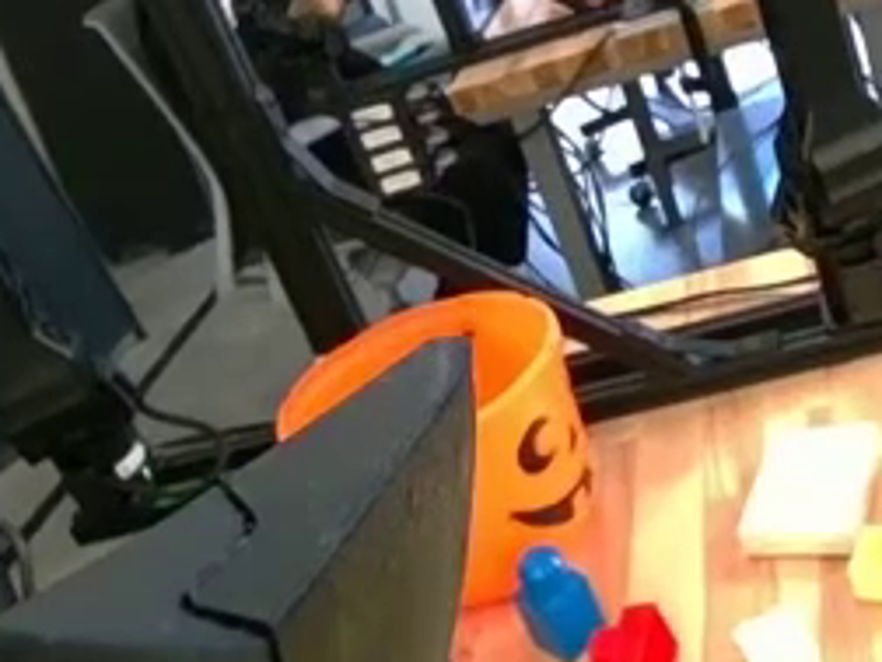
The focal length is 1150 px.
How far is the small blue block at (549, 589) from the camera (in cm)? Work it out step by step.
Physical size ≈ 6.1 cm
Edges: (529, 550), (581, 653)
Apparent size = √((581 - 529)² + (653 - 550)²) = 115 px
Distance = focal length × physical size / apparent size = 1150 × 6.1 / 115 = 61.0 cm
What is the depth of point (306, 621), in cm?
6.2
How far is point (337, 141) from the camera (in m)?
2.00
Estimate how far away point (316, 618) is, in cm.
6.4
